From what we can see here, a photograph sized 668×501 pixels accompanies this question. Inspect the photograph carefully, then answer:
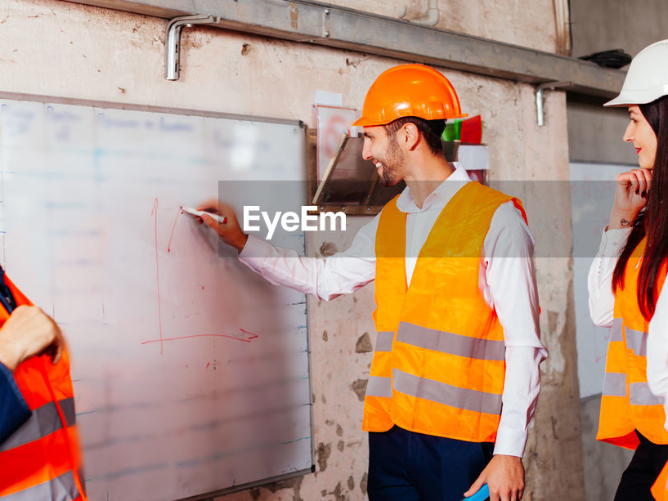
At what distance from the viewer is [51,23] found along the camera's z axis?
2178 mm

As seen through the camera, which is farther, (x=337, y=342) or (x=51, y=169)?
(x=337, y=342)

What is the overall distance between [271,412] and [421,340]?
0.86 m

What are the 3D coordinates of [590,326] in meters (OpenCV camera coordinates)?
(1.41, 0.42, 3.93)

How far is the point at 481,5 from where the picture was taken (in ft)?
10.9

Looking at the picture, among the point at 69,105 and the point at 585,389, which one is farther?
the point at 585,389

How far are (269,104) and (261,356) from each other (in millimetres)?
901

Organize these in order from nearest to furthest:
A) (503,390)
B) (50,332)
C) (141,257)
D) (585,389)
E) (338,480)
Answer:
1. (50,332)
2. (503,390)
3. (141,257)
4. (338,480)
5. (585,389)

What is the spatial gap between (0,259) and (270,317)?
90 cm

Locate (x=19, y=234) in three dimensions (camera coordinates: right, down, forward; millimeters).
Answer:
(-879, -45, 2091)

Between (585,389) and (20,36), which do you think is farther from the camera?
(585,389)

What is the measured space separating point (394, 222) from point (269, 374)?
78 cm

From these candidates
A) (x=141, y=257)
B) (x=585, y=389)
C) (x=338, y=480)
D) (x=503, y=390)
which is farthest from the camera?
(x=585, y=389)

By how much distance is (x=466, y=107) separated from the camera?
10.6ft

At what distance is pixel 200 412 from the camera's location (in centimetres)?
242

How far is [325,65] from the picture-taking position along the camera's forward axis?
2.77 m

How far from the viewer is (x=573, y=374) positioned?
11.9 ft

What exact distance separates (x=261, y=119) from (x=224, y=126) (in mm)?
152

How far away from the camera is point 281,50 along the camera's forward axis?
105 inches

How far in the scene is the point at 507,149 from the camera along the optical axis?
11.2ft

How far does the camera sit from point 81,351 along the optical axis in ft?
7.24

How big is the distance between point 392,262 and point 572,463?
2084mm

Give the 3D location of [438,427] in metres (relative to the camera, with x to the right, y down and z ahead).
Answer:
(0.27, 0.45, 1.87)
